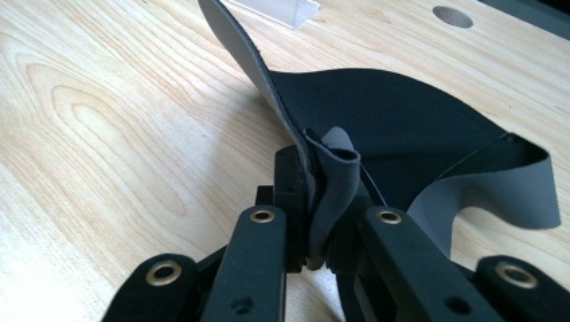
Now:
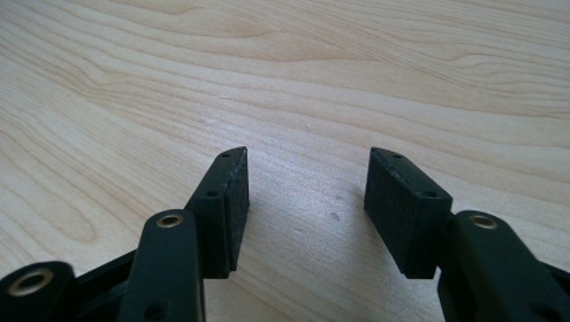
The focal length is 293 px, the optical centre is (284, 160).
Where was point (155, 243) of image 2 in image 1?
on the gripper
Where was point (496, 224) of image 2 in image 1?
on the gripper
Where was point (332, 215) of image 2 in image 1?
hidden
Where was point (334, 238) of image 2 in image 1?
hidden
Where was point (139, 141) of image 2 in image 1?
[221, 153]
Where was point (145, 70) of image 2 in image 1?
[231, 102]
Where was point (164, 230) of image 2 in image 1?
on the gripper
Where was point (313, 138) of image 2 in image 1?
hidden
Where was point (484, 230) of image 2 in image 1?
on the gripper
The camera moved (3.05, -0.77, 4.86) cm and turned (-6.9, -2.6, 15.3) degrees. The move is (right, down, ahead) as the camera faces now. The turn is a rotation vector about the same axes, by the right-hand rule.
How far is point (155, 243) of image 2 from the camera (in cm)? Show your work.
Match in image 1: it moves with the camera, so can't triangulate
Estimated depth ≈ 5.8 cm
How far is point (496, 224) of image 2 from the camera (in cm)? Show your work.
Match in image 1: it moves with the camera, so can't triangulate
Estimated depth ≈ 6.2 cm
